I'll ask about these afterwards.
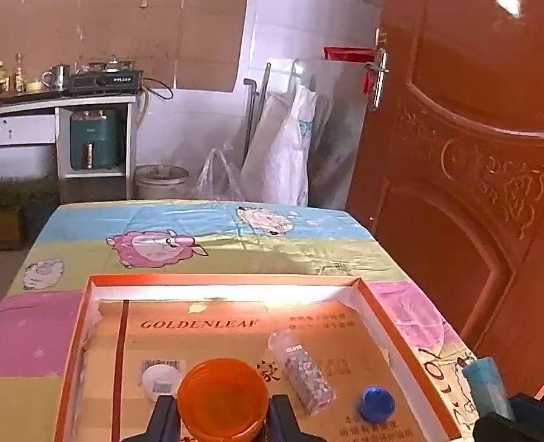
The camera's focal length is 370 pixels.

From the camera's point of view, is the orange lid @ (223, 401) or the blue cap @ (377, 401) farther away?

blue cap

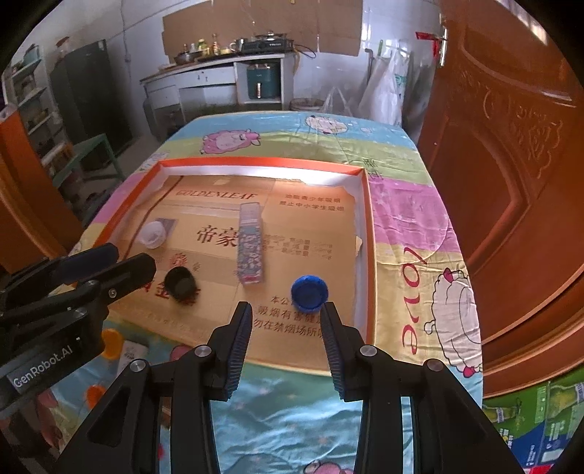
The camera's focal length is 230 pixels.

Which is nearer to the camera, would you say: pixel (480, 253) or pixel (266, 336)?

pixel (266, 336)

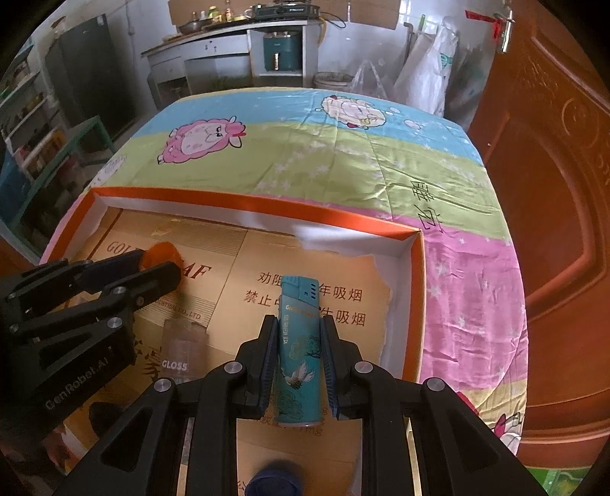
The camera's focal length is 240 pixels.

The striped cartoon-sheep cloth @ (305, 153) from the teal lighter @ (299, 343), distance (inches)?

7.0

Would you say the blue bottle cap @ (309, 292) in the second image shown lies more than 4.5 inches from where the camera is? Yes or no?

yes

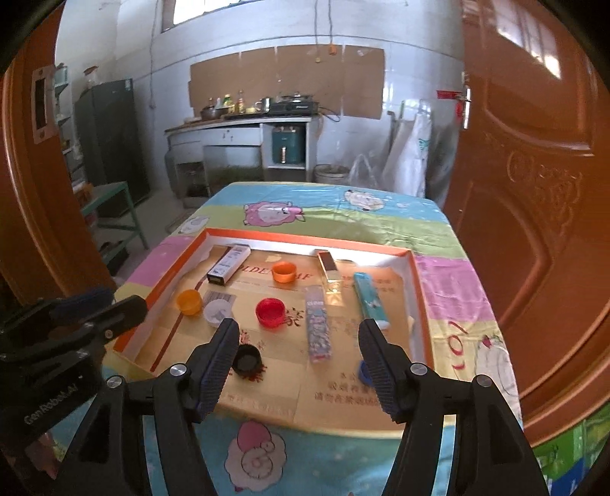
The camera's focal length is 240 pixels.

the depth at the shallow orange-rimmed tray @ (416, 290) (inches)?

9.7

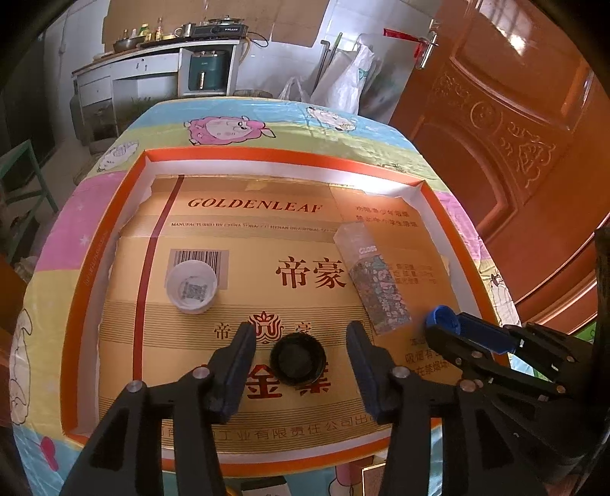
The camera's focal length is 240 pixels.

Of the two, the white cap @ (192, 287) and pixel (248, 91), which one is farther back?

pixel (248, 91)

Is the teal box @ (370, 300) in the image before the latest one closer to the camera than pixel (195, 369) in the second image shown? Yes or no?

no

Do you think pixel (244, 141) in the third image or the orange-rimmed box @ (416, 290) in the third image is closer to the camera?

orange-rimmed box @ (416, 290) in the third image

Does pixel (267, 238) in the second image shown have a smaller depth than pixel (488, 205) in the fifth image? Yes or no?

yes

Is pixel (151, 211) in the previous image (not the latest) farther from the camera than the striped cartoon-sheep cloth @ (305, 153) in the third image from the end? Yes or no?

yes

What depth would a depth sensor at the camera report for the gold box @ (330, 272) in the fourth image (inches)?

10.8

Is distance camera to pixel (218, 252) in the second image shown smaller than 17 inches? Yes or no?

yes

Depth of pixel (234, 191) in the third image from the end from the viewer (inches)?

7.4

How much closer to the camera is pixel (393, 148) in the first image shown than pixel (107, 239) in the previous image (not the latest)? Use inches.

19.6

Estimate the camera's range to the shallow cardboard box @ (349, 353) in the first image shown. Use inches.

13.3

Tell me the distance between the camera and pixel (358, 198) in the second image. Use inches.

9.8

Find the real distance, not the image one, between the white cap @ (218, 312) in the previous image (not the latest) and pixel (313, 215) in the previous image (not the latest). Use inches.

10.2

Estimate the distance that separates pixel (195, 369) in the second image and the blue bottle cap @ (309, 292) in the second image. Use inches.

4.8

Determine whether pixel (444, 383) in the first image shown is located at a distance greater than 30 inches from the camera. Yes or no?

no

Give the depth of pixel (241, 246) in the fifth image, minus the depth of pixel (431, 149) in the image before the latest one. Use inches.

-43.3

